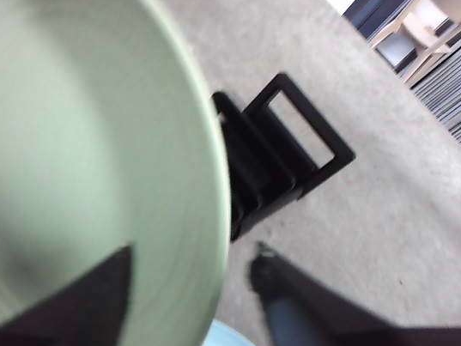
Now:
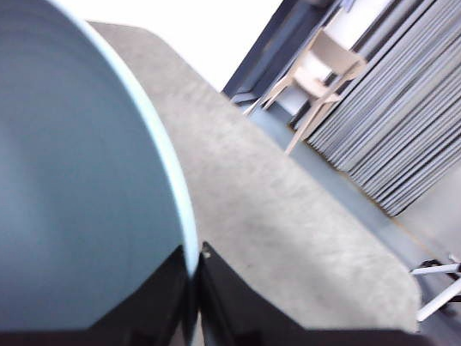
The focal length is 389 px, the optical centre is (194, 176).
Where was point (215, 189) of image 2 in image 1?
[344, 101]
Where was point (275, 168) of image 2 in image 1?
[397, 95]
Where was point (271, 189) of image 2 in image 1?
[392, 111]
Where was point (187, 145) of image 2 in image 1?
[321, 61]
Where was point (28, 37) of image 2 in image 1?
out of view
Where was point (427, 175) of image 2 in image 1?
out of view
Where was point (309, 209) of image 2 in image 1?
[426, 135]
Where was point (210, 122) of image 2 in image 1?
[339, 44]
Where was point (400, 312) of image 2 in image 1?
out of view
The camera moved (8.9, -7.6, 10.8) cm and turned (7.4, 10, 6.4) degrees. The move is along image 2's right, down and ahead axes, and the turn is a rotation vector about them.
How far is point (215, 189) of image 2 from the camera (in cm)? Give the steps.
Match in image 1: (344, 101)
Lens distortion: small
Corrected for the turn = (344, 101) rotated by (-7.4, -10, -6.4) degrees = (263, 143)
Disparity in x = 263 - 215 = 48 px
Pixels from centre = 263 - 194 = 69 px
Depth = (focal length · move right - pixels from centre · move ahead) / disparity = (389 · 8.9 - 69 · 10.8) / 48 = (3462.1 - 745.2) / 48 = 2716.9 / 48 = 56.6 cm
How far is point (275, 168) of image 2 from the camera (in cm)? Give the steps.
Match in image 1: (397, 95)
Lens distortion: small
Corrected for the turn = (397, 95) rotated by (-7.4, -10, -6.4) degrees = (308, 134)
Disparity in y = 134 - 168 = -34 px
Pixels from centre = 134 - 176 = -42 px
Depth = (focal length · move down - pixels from centre · move ahead) / disparity = (389 · (-7.6) - (-42) · 10.8) / (-34) = (-2956.4 - (-453.6)) / (-34) = -2502.8 / (-34) = 73.6 cm
